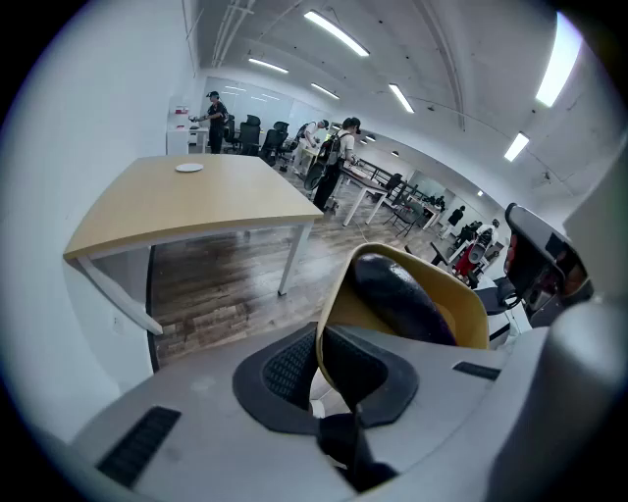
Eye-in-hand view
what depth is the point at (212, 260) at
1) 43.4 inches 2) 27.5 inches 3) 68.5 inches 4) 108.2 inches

1

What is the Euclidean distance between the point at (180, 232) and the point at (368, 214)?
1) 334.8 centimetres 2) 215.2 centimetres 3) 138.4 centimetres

1

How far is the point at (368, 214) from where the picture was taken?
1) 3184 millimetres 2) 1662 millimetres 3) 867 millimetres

1

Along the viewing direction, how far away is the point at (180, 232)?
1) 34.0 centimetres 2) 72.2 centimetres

1

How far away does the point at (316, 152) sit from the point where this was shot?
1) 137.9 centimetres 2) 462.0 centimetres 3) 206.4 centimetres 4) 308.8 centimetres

4

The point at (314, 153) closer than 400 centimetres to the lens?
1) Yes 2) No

1

